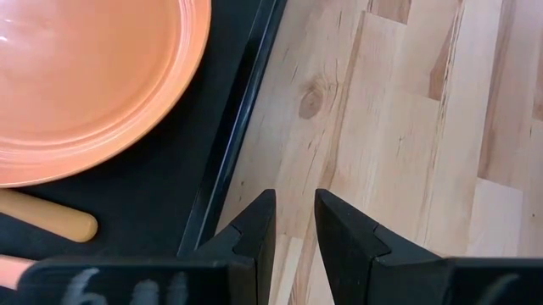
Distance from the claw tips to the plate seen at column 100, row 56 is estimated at 201 mm.
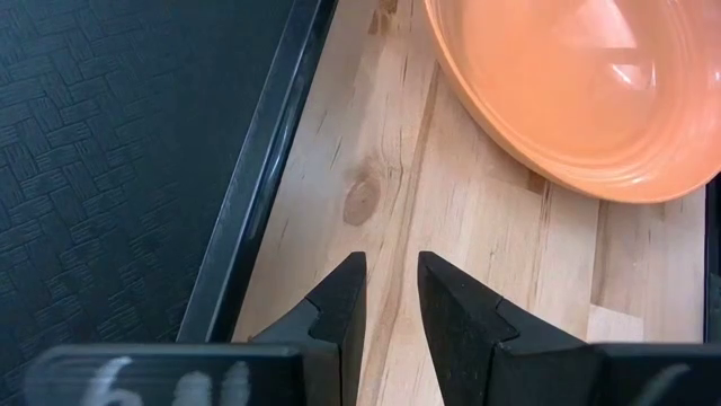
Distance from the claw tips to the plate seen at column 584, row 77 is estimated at 233 mm.
